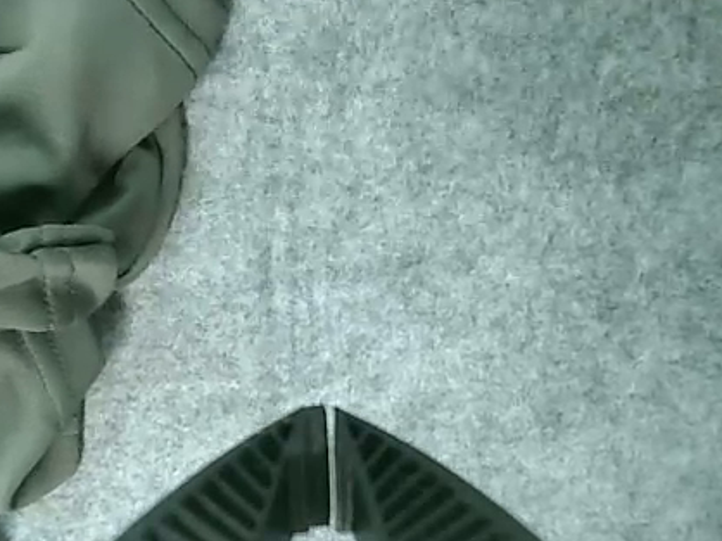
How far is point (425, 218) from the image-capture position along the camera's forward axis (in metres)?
0.211

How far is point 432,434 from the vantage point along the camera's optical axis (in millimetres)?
231

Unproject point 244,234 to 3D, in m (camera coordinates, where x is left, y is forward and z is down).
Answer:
(0.031, 0.212, -0.010)

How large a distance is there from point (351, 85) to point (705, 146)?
0.092 m

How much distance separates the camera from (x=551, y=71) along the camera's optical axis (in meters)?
0.198

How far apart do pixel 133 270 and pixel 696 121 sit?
151mm

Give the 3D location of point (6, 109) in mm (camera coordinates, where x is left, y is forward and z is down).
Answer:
(82, 183, -37)

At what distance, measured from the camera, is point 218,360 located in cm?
22.2

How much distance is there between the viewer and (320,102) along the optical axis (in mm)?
201

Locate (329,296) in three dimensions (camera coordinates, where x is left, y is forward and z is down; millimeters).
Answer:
(9, 216, 7)

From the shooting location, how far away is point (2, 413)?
19.8 centimetres

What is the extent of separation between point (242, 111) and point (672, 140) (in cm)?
11.0

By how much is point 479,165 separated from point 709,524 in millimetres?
136

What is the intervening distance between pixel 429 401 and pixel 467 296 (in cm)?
3.4

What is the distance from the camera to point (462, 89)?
19.9cm

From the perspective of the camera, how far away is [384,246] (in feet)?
0.696

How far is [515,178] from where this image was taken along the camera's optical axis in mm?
208
